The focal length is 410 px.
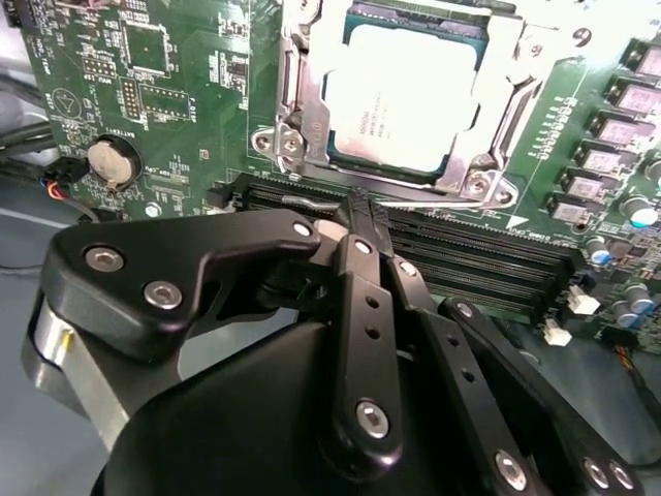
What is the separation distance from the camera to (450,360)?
0.085 m

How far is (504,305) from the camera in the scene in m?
0.184

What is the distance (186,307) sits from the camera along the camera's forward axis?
7.1 cm

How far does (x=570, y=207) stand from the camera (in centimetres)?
14.4

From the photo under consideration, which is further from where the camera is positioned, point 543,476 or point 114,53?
point 114,53

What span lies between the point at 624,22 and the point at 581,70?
1.5 centimetres

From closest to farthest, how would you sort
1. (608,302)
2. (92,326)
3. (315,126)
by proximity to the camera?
(92,326), (315,126), (608,302)

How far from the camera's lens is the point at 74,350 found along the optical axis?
2.74 inches

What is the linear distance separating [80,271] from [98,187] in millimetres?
145

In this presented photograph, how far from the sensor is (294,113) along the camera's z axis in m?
0.145

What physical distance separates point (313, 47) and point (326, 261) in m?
0.069

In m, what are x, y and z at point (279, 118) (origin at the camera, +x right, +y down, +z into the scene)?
(-0.018, -0.046, 0.147)

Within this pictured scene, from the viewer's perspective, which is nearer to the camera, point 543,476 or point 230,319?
point 543,476

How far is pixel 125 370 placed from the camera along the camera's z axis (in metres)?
0.067

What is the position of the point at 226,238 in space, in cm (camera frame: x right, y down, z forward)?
(-2.3, -0.2, 9.3)

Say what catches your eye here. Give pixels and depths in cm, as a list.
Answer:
- green motherboard (177, 93): 15.4 cm
- small silvery square cpu (409, 97): 13.1 cm
- metal-framed socket (300, 124): 14.7 cm

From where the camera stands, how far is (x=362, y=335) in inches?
3.12

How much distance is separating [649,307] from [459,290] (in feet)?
0.248
